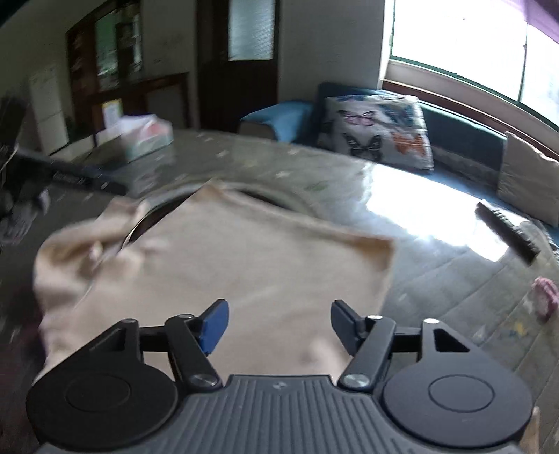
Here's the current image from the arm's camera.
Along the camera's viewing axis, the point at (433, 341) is 2.7 inches out.
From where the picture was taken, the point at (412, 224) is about 13.2 inches away.
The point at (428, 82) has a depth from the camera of 65.9 inches.
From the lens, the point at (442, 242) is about 12.0 inches away.
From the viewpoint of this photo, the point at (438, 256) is 11.2 inches away.
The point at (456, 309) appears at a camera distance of 8.7 inches.
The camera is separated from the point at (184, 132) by 24.4 inches.
